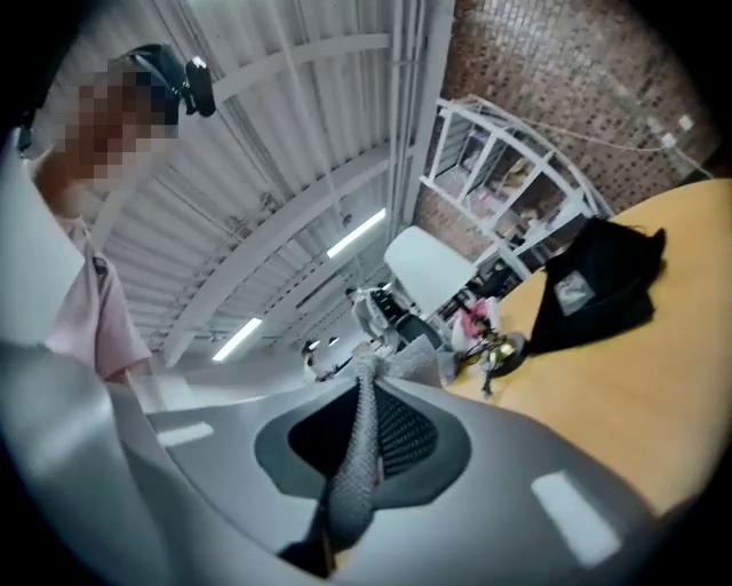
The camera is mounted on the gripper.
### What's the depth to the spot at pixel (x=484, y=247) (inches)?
Roughly 109.7 inches from the viewpoint.

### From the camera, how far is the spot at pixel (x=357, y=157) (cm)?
Around 222.1 centimetres.

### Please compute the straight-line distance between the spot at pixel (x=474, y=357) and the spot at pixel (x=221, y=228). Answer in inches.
Roughly 103.3 inches.

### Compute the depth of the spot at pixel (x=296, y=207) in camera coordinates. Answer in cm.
I'd estimate 206.4 centimetres.

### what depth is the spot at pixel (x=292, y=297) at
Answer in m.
About 4.058 metres from the camera.

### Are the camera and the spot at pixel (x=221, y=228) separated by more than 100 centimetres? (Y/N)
Y.

